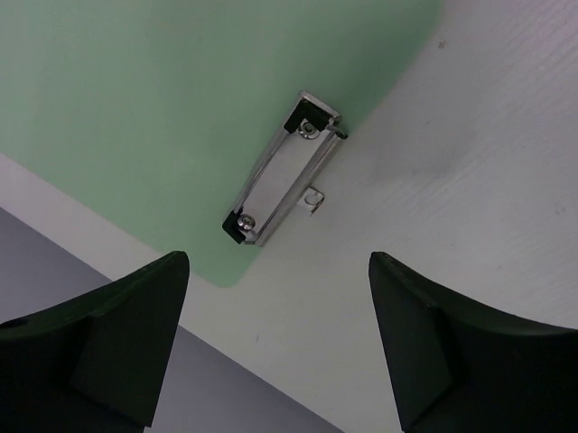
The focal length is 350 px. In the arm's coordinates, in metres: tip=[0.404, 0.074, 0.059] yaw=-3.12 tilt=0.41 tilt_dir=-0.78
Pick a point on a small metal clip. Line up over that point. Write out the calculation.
Small metal clip: at (298, 152)
Going straight down, the gripper lands at: (310, 196)
Error right in the image ≈ -0.006 m
Error up in the image ≈ 0.025 m
Image right, in the arm's axes = (cos(yaw), sin(yaw)) = (cos(-3.12), sin(-3.12)) = (-1.000, -0.022)
Image up, in the arm's axes = (-sin(yaw), cos(yaw)) = (0.022, -1.000)
Move = error right × image right + error up × image up = -0.006 × (-1.000, -0.022) + 0.025 × (0.022, -1.000) = (0.007, -0.025) m
Target = tip + move = (0.404, 0.074) + (0.007, -0.025) = (0.411, 0.049) m
Distance to move = √(0.007² + (-0.025)²) = 0.026 m
Lined up to begin with (within 0.02 m)? 0.026 ≥ 0.02, so no
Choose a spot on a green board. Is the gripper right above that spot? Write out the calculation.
Green board: at (143, 105)
Going straight down, the gripper lands at: (310, 196)
Error right in the image ≈ -0.093 m
Error up in the image ≈ 0.044 m
Image right, in the arm's axes = (cos(yaw), sin(yaw)) = (cos(-3.12), sin(-3.12)) = (-1.000, -0.022)
Image up, in the arm's axes = (-sin(yaw), cos(yaw)) = (0.022, -1.000)
Move = error right × image right + error up × image up = -0.093 × (-1.000, -0.022) + 0.044 × (0.022, -1.000) = (0.094, -0.042) m
Target = tip + move = (0.404, 0.074) + (0.094, -0.042) = (0.498, 0.032) m
Distance to move = √(0.094² + (-0.042)²) = 0.103 m
Lined up (within 0.02 m)? 0.103 ≥ 0.02, so no
